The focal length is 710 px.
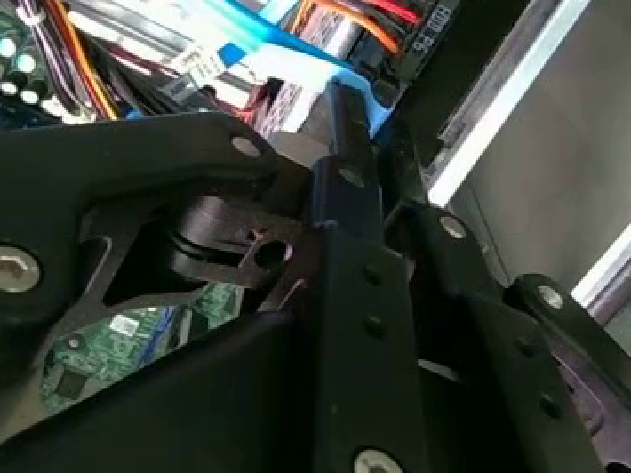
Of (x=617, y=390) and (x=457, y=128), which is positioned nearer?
(x=617, y=390)

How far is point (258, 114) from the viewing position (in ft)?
0.771

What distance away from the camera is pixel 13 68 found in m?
0.293

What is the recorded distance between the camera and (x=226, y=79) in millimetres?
262

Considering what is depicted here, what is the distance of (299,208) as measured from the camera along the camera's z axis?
0.386ft

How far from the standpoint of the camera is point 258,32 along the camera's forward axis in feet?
0.484

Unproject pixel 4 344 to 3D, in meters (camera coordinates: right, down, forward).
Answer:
(-0.029, 0.010, 0.067)

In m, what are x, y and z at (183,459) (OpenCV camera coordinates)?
(-0.012, 0.021, 0.068)

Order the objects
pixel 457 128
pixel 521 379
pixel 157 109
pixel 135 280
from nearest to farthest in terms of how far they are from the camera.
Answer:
pixel 521 379 < pixel 135 280 < pixel 457 128 < pixel 157 109

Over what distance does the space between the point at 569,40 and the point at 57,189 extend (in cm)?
23.8

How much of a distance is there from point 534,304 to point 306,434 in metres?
0.059

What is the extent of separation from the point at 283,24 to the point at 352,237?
160 millimetres

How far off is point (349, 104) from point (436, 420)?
0.075 metres

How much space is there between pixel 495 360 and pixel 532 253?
15.9 cm

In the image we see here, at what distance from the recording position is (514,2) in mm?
148

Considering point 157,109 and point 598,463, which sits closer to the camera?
point 598,463

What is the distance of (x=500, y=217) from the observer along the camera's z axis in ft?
0.887

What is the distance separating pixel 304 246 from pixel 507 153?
0.661ft

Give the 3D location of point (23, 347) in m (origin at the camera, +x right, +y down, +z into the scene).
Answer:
(-0.028, 0.011, 0.068)

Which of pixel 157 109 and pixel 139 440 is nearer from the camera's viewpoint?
pixel 139 440

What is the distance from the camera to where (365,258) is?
9.5cm

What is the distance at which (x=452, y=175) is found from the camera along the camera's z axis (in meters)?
0.168

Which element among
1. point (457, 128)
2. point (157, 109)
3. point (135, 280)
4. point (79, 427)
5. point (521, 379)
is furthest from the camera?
point (157, 109)
